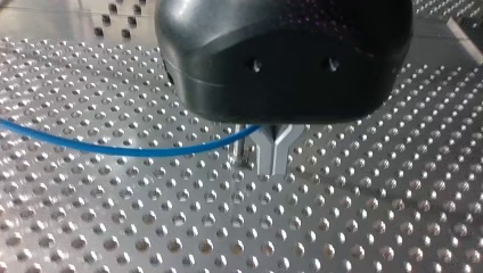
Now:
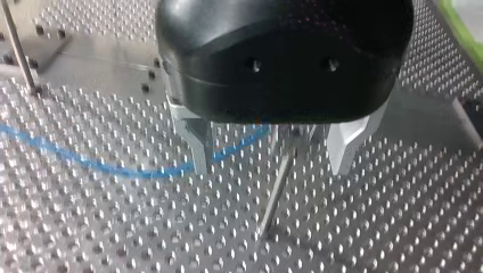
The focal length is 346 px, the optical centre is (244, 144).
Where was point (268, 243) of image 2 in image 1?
[244, 176]
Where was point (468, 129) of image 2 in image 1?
[467, 46]
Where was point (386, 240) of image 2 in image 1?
[382, 162]
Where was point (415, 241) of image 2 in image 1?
[415, 161]
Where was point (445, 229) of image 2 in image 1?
[450, 146]
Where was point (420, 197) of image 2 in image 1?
[419, 116]
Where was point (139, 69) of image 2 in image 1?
[93, 15]
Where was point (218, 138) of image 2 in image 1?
hidden
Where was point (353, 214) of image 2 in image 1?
[342, 139]
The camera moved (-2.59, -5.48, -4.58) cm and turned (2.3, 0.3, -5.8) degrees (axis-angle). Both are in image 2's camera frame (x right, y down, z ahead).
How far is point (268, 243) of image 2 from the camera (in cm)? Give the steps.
Same point in image 1: (244, 176)
Lens distortion: small
Corrected for the turn = (244, 176) rotated by (-2.3, -0.3, 5.8) degrees = (238, 190)
Disparity in y = 190 - 243 = -53 px
Pixels from centre = 190 - 144 = 46 px
Depth = (focal length * move down - pixels from centre * move ahead) / disparity = (346 * (-5.48) - 46 * (-4.58)) / (-53) = (-1896.08 - (-210.68)) / (-53) = -1685.4 / (-53) = 31.8 cm
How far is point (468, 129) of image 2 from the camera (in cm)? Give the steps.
Same point in image 1: (467, 46)
Lens distortion: small
Corrected for the turn = (467, 46) rotated by (-2.3, -0.3, 5.8) degrees = (470, 84)
Disparity in y = 84 - 129 = -45 px
Pixels from centre = 84 - 144 = -60 px
Depth = (focal length * move down - pixels from centre * move ahead) / disparity = (346 * (-5.48) - (-60) * (-4.58)) / (-45) = (-1896.08 - 274.8) / (-45) = -2170.88 / (-45) = 48.2 cm
